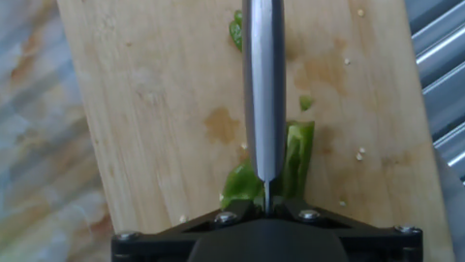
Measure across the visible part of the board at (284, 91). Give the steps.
Real size ≈ 23.4 cm
Endpoints: (91, 130), (416, 66)
Size in the image = √((416 - 91)² + (130 - 66)²) = 331 px
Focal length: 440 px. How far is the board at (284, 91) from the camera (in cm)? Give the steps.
Depth = focal length × real size / size in the image = 440 × 23.4 / 331 = 31.1 cm
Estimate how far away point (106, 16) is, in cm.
30.4
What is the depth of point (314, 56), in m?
0.31
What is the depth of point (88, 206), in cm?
33.1
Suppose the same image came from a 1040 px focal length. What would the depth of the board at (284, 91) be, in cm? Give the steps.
Depth = focal length × real size / size in the image = 1040 × 23.4 / 331 = 73.5 cm
